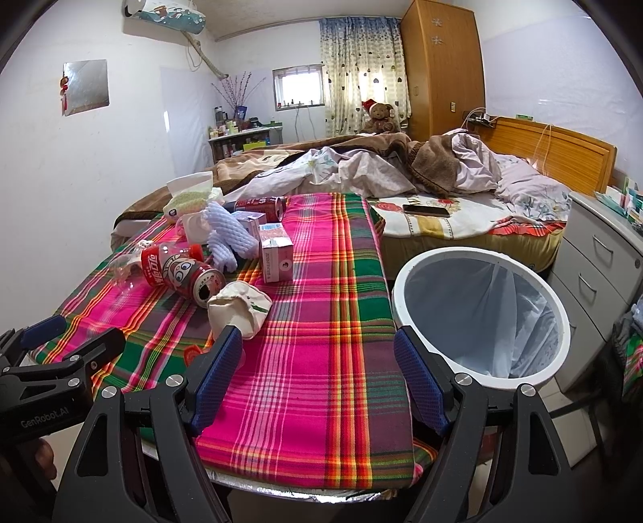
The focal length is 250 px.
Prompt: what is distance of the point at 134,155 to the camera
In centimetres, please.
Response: 129.8

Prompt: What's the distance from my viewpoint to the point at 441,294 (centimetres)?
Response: 33.4

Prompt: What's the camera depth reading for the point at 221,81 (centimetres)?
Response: 212.7

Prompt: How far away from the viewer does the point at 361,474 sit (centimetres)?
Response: 11.9

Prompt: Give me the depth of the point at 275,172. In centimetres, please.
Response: 77.9

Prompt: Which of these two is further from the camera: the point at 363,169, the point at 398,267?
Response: point at 363,169

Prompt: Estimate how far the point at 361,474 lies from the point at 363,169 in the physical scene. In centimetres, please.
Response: 90.0

